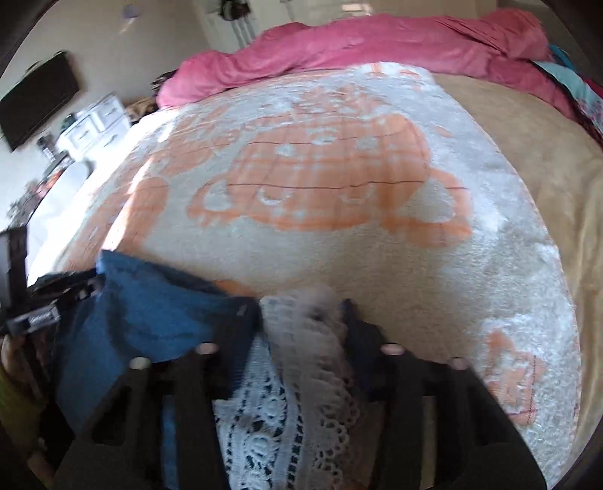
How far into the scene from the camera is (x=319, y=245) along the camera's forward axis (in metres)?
0.147

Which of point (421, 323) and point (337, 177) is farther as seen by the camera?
point (337, 177)

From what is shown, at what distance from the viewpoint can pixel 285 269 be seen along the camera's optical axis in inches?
5.62

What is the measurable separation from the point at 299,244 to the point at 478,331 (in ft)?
0.400

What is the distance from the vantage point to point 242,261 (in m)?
0.156

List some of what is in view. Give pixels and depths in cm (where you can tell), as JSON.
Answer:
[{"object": "denim", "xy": [150, 301], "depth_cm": 13.9}, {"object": "wall TV", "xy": [38, 98]}, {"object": "white lace hem", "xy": [301, 377]}]

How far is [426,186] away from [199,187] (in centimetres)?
22.6

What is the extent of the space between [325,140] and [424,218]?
0.472 ft

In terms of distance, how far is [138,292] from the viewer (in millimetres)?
147

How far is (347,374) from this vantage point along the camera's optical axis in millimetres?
90

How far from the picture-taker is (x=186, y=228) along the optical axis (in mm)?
199

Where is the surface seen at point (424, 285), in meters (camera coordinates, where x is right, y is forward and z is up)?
(0.069, 0.112, -0.020)

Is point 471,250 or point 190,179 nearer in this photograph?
point 471,250

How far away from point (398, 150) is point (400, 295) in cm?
13.8

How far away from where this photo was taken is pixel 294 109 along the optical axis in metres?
0.307

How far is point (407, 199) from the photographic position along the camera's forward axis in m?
0.149

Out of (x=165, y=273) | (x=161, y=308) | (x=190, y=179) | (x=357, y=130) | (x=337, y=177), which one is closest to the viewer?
(x=161, y=308)

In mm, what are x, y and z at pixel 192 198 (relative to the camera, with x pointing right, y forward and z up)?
(-116, 228, 54)
